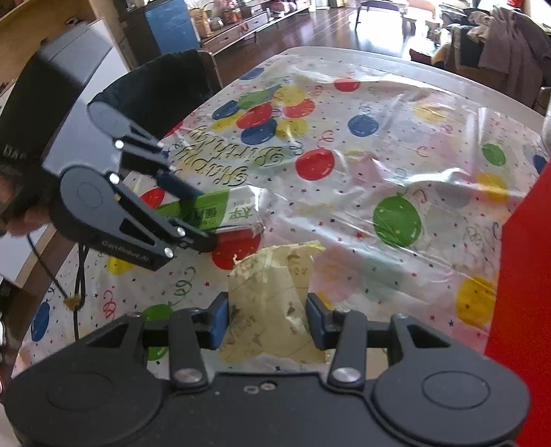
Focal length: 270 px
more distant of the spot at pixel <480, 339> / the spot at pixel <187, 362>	spot at pixel <480, 339>
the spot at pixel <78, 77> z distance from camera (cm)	8.2
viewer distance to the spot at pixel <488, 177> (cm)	23.0
